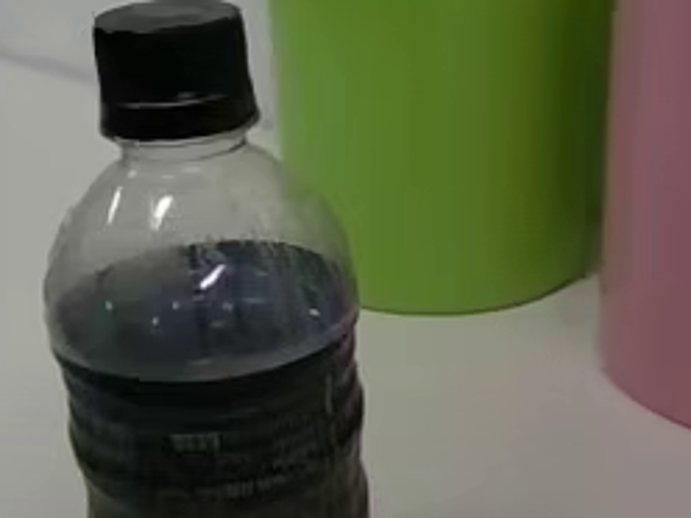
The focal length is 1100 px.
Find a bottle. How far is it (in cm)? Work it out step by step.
Location: (202, 332)
Edge pixels: (71, 416), (353, 360)
Size in the image = √((353 - 71)² + (416 - 360)²) = 288 px
Real size ≈ 6.2 cm
Depth = focal length × real size / size in the image = 1100 × 6.2 / 288 = 23.7 cm
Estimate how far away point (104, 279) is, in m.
0.220
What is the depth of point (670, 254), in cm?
39.2
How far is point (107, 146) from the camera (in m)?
0.738
